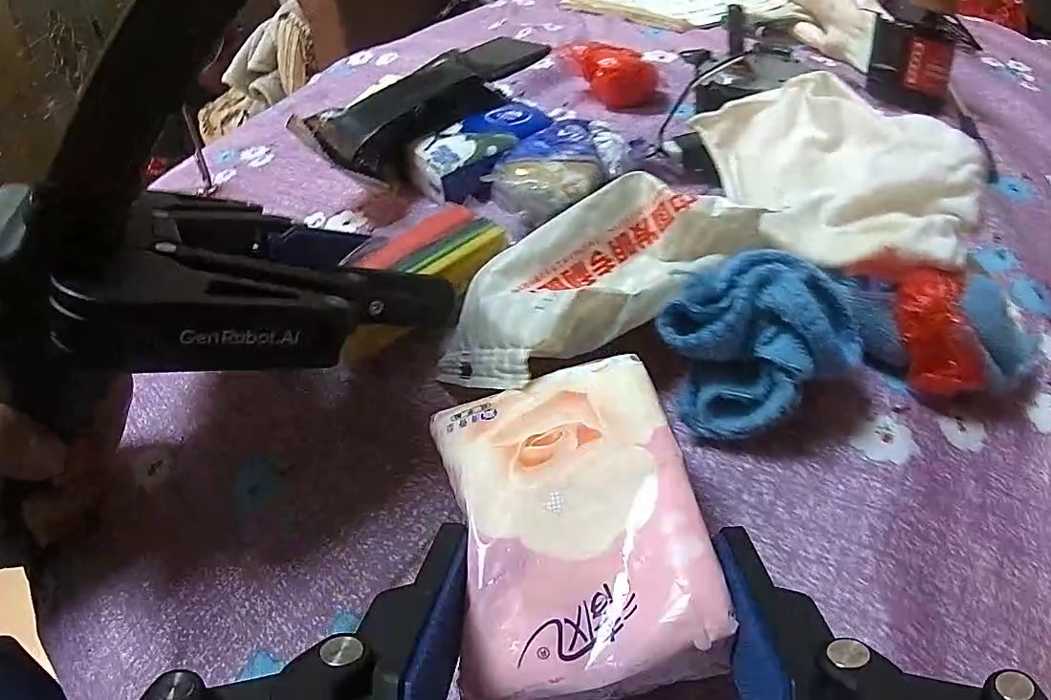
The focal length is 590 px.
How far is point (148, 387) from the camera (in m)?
0.215
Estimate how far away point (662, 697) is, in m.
0.123
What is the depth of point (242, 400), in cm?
20.3
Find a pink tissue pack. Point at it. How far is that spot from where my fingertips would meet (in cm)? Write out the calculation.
Where the fingertips would meet: pixel (592, 545), depth ~ 12.9 cm
Pink tissue pack: pixel (599, 593), depth ~ 10.3 cm
Forward = object depth - fingertip depth = 10.3 - 12.9 = -2.6 cm
Right of the fingertips ~ 0.1 cm
Down from the fingertips ~ 0.2 cm
Distance = sqrt(forward**2 + right**2 + down**2) = sqrt((-2.6)**2 + 0.1**2 + 0.2**2) = 2.6 cm
